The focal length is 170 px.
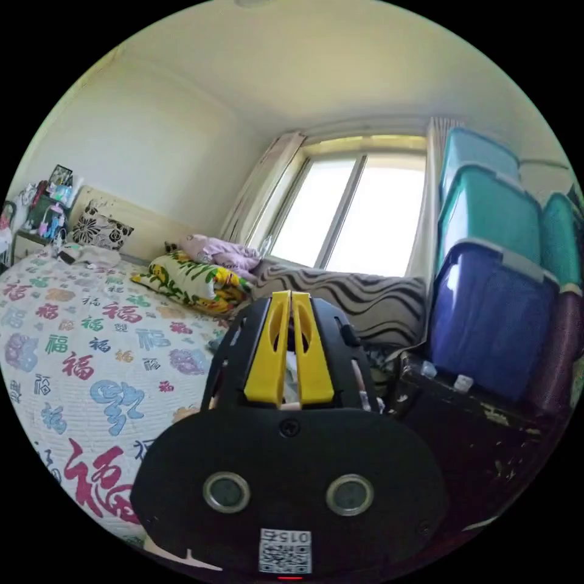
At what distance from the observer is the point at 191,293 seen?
988mm

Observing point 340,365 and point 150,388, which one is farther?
point 150,388

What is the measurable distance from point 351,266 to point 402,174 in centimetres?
92.8

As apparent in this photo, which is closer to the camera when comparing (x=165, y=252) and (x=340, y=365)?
(x=340, y=365)

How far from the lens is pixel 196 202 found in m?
1.682

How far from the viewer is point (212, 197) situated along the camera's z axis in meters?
1.770

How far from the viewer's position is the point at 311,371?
0.068 metres

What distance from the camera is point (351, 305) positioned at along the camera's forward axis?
0.745 m

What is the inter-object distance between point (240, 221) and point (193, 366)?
1554mm

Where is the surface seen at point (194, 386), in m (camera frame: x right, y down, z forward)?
(-0.311, 0.283, 0.446)

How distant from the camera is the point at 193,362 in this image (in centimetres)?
55.4

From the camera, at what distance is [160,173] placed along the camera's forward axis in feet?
4.161

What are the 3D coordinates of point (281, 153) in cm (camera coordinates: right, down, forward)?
(-13.6, -163.2, 155.4)

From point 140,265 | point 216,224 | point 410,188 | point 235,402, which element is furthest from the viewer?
point 216,224

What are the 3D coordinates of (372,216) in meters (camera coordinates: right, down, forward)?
(0.596, -0.600, 1.128)

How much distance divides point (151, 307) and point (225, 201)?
1.691m

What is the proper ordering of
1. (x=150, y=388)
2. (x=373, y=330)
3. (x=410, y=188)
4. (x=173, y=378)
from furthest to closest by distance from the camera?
(x=410, y=188), (x=373, y=330), (x=173, y=378), (x=150, y=388)

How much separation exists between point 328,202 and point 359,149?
73.8 centimetres

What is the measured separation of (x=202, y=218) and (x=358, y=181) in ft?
5.785

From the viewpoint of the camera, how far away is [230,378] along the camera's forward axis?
0.210ft

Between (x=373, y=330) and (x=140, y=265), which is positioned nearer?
(x=373, y=330)

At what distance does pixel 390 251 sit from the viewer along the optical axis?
1010 millimetres

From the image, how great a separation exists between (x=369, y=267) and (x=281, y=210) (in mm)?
1192
